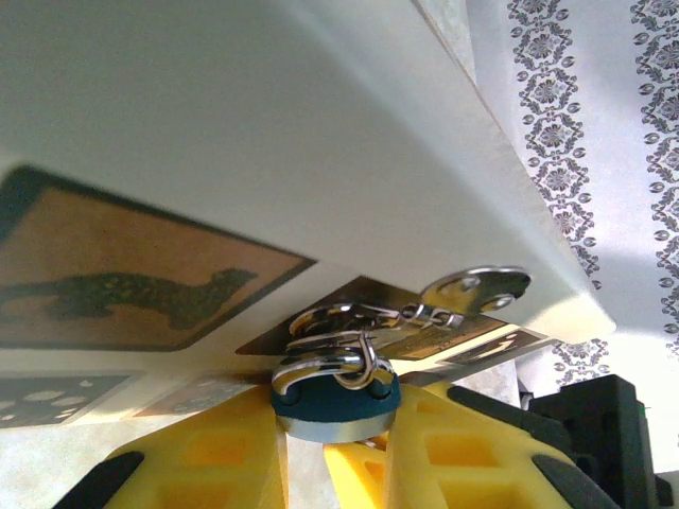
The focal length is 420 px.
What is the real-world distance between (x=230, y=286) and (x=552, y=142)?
0.61 m

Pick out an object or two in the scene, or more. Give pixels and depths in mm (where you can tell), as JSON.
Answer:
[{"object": "padlock", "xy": [331, 401], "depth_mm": 80}, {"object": "cream box", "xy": [318, 138]}, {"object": "spare key", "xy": [477, 288], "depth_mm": 78}]

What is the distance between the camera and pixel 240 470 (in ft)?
0.20

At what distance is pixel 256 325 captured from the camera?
0.08 m

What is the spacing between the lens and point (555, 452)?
0.07 meters

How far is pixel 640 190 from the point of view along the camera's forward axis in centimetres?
51.5

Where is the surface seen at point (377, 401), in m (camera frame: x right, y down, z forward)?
(0.009, 0.028, 0.082)

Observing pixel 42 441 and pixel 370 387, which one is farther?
pixel 42 441

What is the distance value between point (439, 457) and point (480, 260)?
3.2cm

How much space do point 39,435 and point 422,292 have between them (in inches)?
5.23

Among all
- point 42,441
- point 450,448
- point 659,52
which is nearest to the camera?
point 450,448

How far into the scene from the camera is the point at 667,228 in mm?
506

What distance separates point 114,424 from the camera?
0.491 ft

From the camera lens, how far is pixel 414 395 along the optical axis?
86 mm

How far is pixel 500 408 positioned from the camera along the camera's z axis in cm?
12.9

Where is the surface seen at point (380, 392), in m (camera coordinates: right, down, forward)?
(0.010, 0.027, 0.083)

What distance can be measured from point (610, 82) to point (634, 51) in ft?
0.13

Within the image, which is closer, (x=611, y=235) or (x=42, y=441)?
(x=42, y=441)
